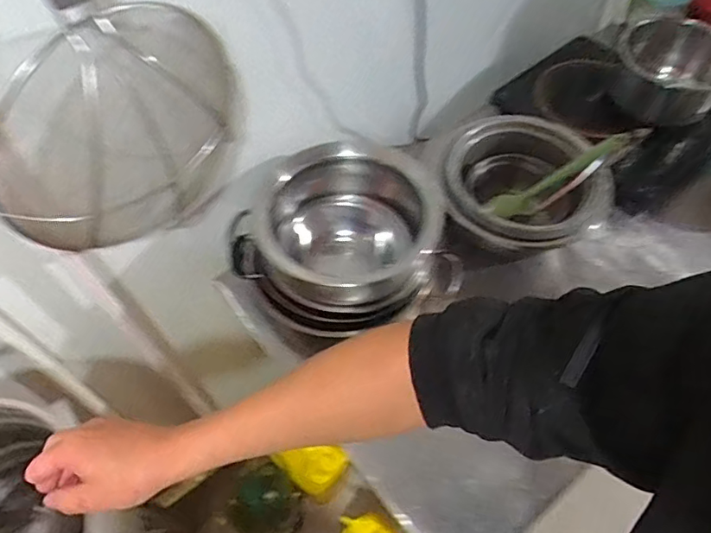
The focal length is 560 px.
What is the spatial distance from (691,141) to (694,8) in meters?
0.44

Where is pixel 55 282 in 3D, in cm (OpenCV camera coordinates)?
(-40.9, 2.2, 76.0)

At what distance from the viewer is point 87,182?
0.58 m

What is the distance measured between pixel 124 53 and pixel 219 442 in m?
0.36

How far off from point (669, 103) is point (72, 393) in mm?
1113

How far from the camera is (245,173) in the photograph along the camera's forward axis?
0.84m

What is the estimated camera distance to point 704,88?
942 millimetres

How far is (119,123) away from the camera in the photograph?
0.55 metres

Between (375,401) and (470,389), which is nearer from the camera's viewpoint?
(470,389)

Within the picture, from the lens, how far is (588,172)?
870 mm

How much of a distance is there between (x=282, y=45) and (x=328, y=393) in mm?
508

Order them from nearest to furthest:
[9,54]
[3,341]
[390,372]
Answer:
[390,372] < [9,54] < [3,341]

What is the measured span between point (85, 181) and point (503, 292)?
66.4cm

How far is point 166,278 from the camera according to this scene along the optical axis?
99.2 centimetres

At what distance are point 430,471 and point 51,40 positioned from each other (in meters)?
0.65

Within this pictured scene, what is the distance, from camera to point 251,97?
83.3 cm

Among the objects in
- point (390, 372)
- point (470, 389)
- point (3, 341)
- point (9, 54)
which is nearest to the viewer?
point (470, 389)

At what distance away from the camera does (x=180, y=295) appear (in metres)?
1.02

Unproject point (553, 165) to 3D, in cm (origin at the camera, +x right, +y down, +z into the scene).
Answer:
(34.5, -17.7, 97.3)

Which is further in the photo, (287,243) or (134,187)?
(287,243)

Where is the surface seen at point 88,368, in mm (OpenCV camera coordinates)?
(-446, 170, 931)

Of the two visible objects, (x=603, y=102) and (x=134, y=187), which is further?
(x=603, y=102)

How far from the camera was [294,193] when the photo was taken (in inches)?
33.17
